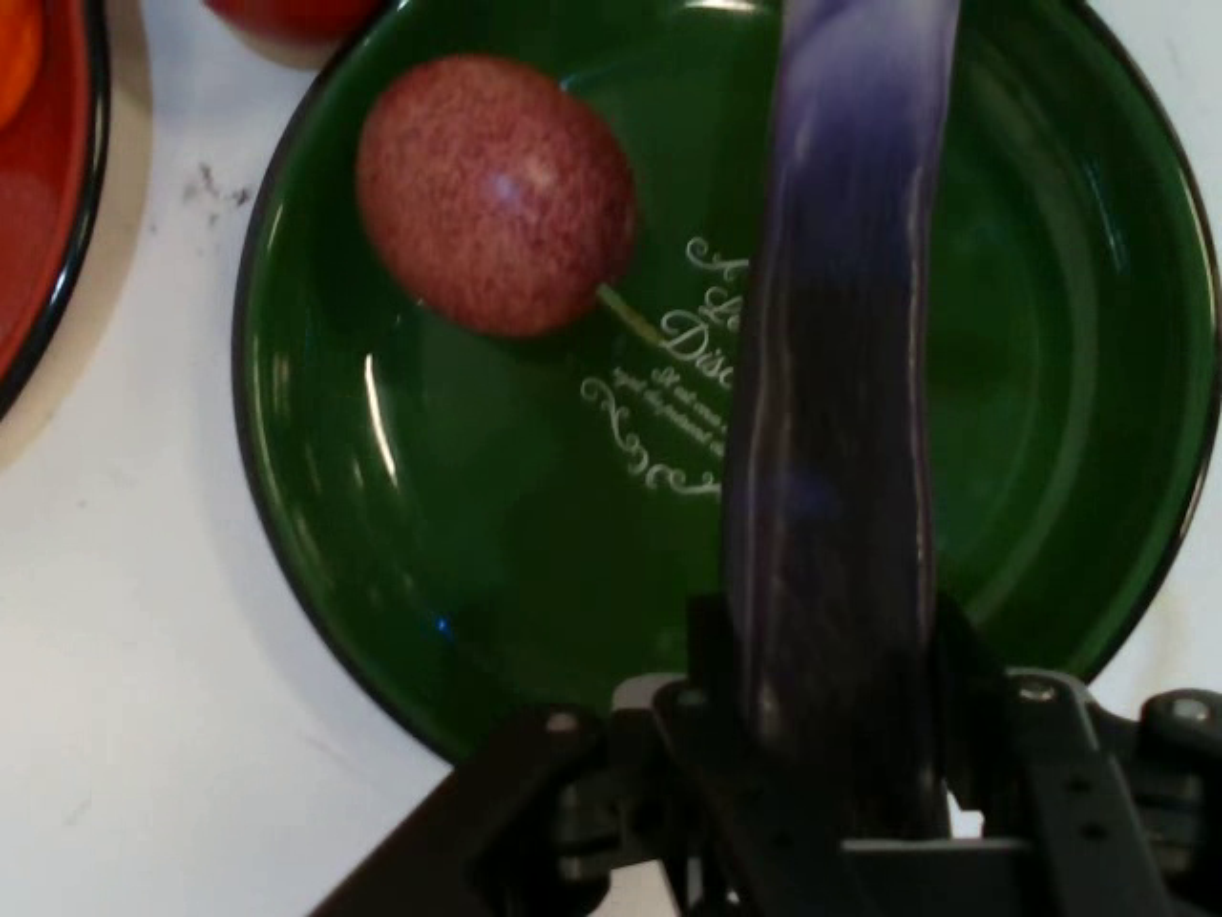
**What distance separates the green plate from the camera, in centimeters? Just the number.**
30.1

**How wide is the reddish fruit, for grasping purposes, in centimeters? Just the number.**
6.6

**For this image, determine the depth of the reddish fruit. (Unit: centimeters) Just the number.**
25.1

